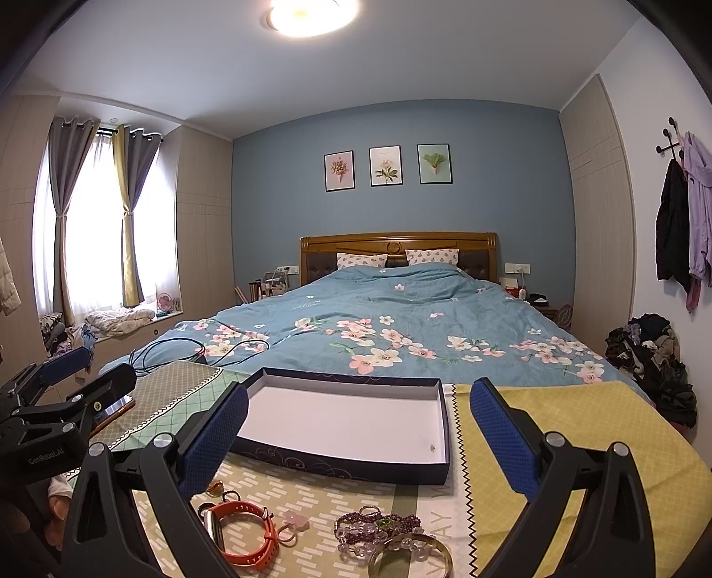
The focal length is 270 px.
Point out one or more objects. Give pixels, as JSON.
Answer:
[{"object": "purple bead bracelet", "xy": [378, 525]}, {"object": "gold bangle", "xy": [410, 558]}, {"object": "phone", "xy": [117, 407]}, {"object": "watch", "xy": [243, 534]}]

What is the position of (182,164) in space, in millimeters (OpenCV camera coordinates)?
(-1726, -1420, 2015)

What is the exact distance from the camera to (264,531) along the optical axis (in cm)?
16.9

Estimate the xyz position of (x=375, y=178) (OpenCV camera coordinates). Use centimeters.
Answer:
(17.0, -120.3, 234.8)

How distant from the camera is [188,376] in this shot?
0.467 m

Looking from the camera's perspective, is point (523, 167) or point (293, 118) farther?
point (293, 118)

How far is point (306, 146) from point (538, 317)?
8.526 feet

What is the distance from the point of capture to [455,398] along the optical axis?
0.385 m

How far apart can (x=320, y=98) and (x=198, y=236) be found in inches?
71.97

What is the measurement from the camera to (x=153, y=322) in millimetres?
1908

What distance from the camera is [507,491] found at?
7.69 inches

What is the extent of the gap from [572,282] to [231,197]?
379.4 cm

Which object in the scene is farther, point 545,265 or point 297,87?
point 545,265

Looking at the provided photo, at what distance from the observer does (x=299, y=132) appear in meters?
2.435

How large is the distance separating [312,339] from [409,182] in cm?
202.3

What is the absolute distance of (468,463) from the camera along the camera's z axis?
0.820 ft

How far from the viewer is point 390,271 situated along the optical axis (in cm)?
212.6

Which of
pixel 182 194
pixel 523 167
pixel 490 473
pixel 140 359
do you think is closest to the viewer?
pixel 490 473
